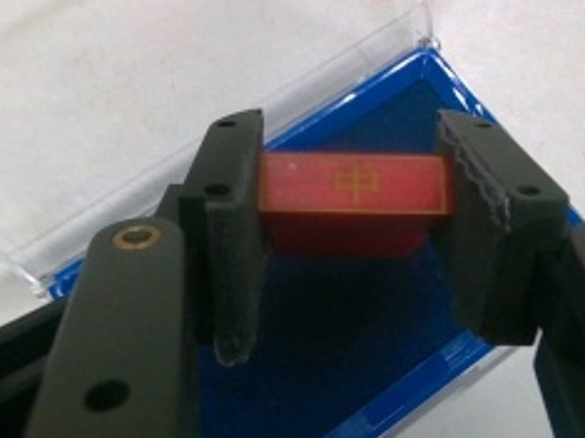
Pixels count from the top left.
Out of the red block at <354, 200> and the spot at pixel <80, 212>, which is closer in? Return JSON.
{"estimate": "red block at <354, 200>"}
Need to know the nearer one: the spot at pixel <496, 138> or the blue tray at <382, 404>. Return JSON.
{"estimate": "spot at pixel <496, 138>"}
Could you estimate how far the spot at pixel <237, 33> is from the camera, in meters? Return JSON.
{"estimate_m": 0.186}
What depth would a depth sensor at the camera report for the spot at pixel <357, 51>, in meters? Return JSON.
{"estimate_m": 0.183}
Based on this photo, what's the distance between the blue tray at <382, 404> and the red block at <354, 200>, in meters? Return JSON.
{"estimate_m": 0.062}
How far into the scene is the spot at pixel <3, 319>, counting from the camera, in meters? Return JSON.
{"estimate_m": 0.161}
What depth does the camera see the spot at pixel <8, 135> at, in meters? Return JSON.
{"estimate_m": 0.178}
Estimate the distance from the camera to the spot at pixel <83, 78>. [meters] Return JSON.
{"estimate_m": 0.183}
